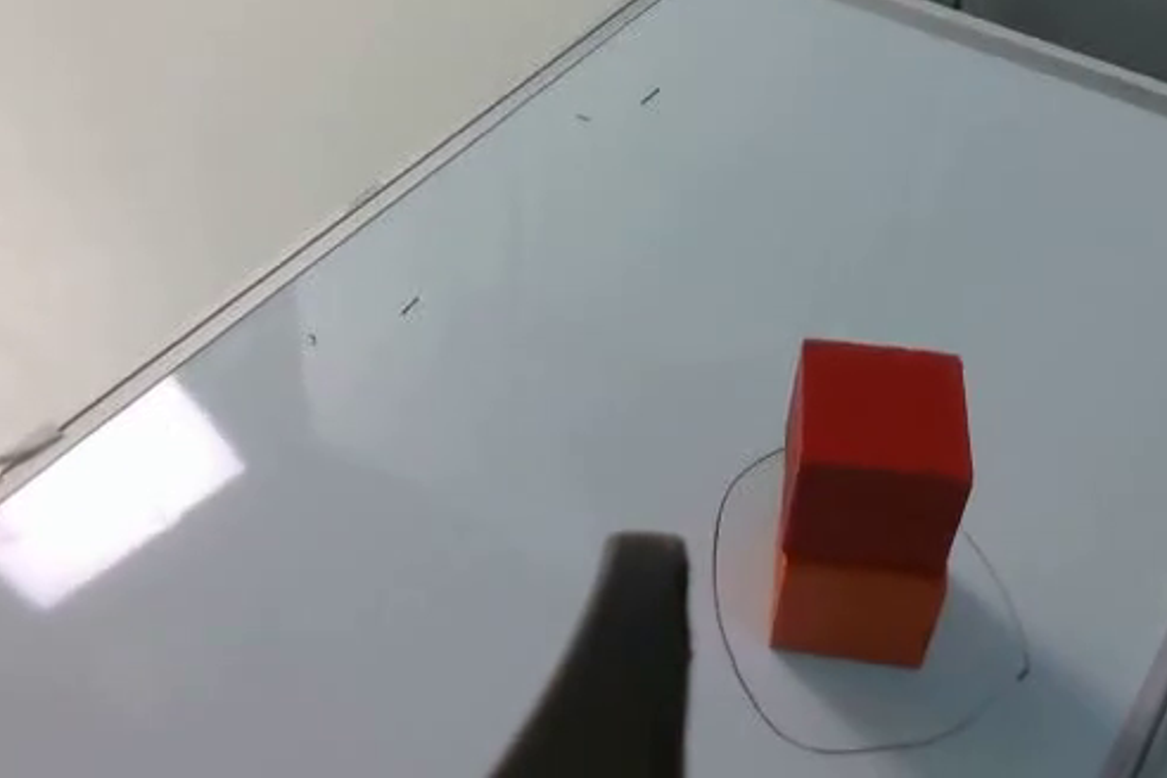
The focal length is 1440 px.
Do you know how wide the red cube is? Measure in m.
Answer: 0.052 metres.
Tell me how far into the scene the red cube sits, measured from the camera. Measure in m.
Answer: 0.419 metres.
